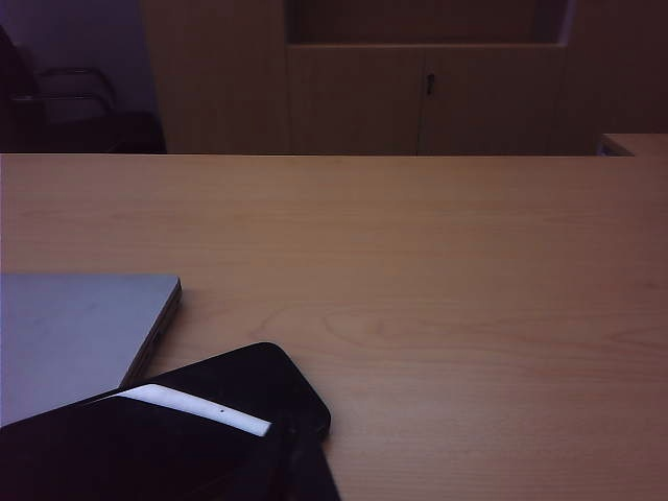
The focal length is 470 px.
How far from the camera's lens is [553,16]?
6.057ft

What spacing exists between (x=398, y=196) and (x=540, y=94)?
1.50 m

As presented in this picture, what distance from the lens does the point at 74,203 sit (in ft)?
1.84

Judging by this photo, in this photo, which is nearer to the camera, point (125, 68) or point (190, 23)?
point (190, 23)

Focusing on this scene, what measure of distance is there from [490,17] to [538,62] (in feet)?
1.55

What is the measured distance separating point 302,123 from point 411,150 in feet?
1.49

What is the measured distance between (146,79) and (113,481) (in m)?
2.41

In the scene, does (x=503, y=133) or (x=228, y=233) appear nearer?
(x=228, y=233)

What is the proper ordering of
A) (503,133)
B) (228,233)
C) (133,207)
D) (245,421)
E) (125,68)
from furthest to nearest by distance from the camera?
(125,68), (503,133), (133,207), (228,233), (245,421)

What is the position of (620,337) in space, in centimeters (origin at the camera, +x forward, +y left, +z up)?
(34.8, -20.5, -6.5)

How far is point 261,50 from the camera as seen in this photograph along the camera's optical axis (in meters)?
1.75

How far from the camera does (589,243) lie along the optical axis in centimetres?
47.3

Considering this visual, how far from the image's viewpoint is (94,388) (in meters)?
0.28

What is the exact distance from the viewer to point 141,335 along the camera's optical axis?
1.050ft

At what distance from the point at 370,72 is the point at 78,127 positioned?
1293 millimetres

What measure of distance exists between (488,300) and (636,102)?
6.041 feet

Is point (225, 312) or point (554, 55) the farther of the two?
point (554, 55)

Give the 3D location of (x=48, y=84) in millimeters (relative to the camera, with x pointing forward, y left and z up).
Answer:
(2254, 1380, 781)

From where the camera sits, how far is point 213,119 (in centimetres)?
188.1

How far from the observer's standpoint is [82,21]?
2.17 m

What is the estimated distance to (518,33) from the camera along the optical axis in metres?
2.12

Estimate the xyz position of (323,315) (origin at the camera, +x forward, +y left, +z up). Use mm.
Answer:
(372, 13, -52)

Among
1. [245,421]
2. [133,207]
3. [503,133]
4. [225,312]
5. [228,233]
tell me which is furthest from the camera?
[503,133]
